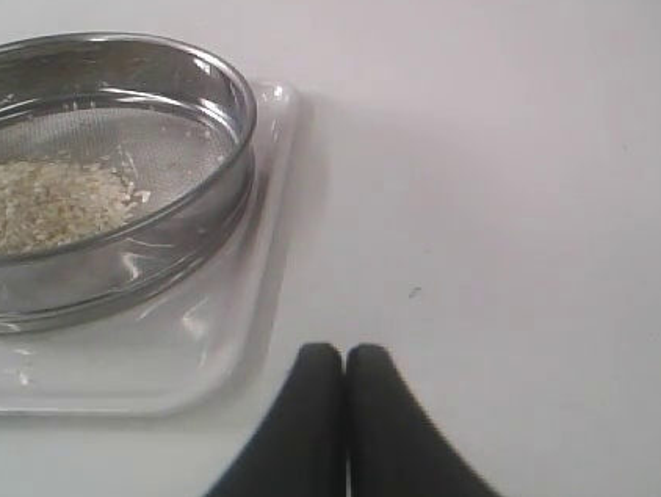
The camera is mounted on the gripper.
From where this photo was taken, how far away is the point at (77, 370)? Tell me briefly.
Depth: 329mm.
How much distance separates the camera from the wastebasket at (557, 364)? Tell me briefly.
This photo doesn't show any wastebasket.
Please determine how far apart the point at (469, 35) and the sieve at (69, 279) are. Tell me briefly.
~331mm
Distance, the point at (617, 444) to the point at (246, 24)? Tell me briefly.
That's roughly 403mm.
